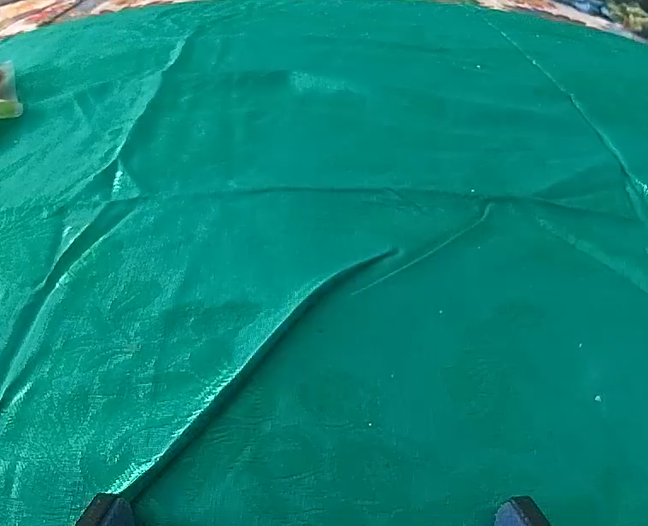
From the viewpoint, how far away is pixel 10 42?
442mm

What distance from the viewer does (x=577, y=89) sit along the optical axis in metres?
0.317

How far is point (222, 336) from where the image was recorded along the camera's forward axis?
0.498 feet

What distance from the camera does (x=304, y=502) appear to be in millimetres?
115

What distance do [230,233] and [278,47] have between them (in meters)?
0.205

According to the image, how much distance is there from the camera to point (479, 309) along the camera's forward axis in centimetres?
16.2

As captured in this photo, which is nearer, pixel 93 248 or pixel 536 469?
pixel 536 469

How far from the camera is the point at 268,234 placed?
0.614ft

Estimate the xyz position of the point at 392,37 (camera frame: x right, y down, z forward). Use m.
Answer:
(0.050, -0.167, 0.361)

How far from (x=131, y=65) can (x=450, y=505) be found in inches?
13.07

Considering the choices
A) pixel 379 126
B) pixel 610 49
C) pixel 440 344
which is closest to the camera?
pixel 440 344

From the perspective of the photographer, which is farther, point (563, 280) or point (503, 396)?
point (563, 280)

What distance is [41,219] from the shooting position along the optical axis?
0.656ft

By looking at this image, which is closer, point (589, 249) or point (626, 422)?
point (626, 422)

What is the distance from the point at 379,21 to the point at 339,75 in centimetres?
13.2

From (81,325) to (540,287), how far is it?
0.153 m

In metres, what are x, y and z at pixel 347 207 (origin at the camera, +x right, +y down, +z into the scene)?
(0.009, -0.021, 0.199)

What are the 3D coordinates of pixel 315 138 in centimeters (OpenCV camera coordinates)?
(-0.4, -5.8, 24.0)

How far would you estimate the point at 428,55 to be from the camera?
0.335 m

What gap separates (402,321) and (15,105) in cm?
27.3

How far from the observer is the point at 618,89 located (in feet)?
1.094

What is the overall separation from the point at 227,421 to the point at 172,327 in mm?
38

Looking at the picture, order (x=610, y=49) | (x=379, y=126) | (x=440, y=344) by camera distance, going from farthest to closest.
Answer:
(x=610, y=49) → (x=379, y=126) → (x=440, y=344)
